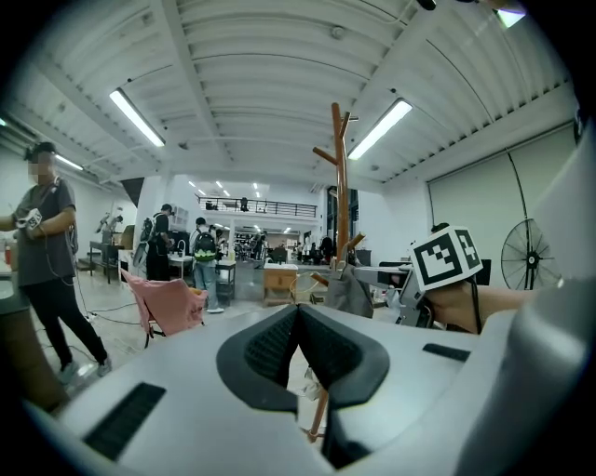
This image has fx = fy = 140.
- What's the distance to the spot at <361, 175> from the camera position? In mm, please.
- 3962 mm, roughly.
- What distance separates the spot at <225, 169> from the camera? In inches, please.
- The depth is 137.0 in.
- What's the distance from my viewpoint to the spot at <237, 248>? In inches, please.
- Estimated at 165.2 in.
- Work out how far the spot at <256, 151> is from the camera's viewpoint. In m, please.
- 3.062 m from the camera.
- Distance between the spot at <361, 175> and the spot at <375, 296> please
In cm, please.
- Best guess: 358.1 cm.
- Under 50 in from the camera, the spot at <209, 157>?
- No
